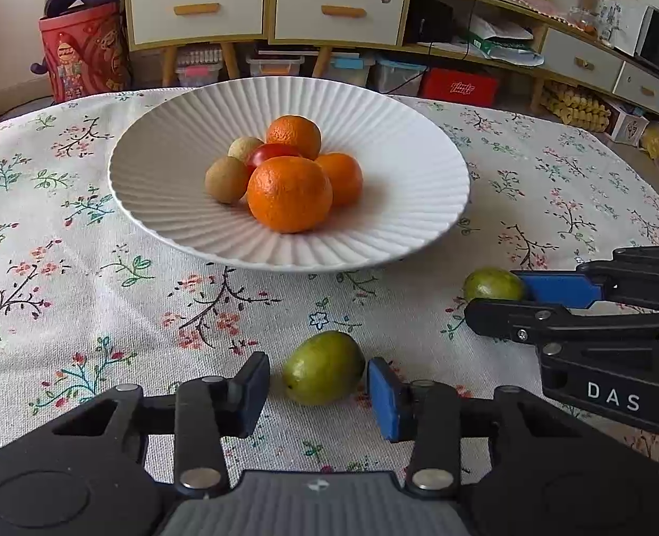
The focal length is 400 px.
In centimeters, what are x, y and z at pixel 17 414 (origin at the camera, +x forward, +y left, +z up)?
(12.4, 13.6, -6.4)

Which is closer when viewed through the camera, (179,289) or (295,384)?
(295,384)

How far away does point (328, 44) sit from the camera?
99.3cm

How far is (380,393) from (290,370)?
40mm

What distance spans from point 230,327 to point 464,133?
305 mm

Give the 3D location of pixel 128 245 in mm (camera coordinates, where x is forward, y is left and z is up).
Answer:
(198, 110, 13)

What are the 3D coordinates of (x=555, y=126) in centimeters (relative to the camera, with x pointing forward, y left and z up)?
(44.3, -30.5, 19.1)

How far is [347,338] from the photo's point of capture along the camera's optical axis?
0.500 ft

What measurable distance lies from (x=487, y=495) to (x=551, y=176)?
1.175 feet

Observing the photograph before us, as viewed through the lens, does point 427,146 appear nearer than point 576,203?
Yes

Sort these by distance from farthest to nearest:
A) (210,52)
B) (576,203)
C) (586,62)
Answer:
(586,62), (210,52), (576,203)

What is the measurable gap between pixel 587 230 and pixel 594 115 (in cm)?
150.4

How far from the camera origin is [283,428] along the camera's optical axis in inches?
5.72

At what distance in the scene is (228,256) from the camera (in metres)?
0.15

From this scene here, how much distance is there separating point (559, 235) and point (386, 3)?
0.96m

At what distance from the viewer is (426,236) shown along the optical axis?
172 millimetres

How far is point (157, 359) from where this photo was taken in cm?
15.8

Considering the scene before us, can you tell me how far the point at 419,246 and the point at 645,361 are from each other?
10.3 cm

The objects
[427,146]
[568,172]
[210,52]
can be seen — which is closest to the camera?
[427,146]

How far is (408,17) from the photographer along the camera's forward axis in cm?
97.9

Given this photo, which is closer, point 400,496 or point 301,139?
point 400,496

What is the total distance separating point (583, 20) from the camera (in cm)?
106.1

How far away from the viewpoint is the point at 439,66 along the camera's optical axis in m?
1.14
